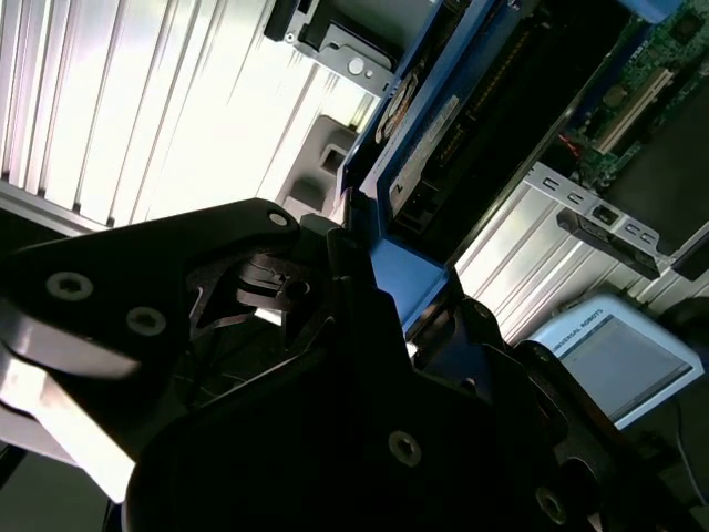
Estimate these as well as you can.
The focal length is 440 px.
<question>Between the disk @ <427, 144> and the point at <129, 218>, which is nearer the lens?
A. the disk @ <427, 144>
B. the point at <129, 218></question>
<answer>A</answer>
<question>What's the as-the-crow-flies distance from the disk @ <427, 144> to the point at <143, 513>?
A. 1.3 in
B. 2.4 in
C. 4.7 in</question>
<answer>C</answer>
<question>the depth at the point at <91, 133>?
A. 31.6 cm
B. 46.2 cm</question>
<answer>B</answer>
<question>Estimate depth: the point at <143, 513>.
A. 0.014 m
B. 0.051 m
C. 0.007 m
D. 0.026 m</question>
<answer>B</answer>
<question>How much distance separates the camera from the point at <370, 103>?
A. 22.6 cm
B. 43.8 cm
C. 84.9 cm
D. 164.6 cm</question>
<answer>B</answer>
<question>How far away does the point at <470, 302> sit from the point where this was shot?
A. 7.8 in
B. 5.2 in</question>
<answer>B</answer>
